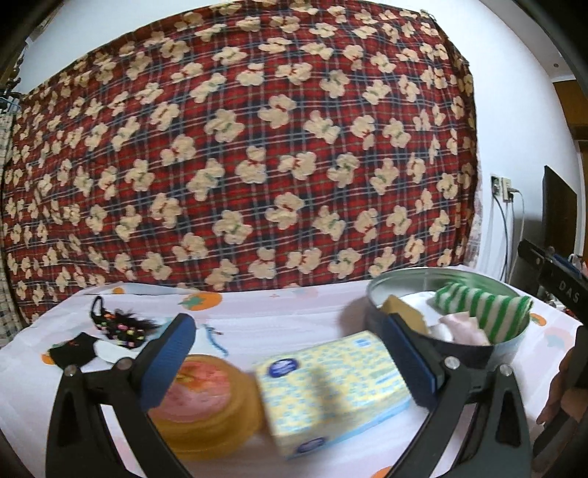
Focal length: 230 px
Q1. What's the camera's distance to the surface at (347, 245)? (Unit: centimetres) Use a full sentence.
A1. The distance from the camera to the surface at (347, 245) is 49.2 cm.

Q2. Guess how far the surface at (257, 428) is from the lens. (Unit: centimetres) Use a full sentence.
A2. The surface at (257, 428) lies at roughly 13.2 cm from the camera.

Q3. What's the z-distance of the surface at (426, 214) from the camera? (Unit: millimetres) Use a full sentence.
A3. The camera is separated from the surface at (426, 214) by 510 mm.

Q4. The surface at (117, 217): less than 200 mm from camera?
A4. no

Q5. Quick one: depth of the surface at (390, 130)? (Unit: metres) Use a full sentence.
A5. The depth of the surface at (390, 130) is 0.422 m.

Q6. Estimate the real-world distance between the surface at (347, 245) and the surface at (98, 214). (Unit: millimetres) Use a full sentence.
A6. The surface at (347, 245) and the surface at (98, 214) are 594 mm apart.

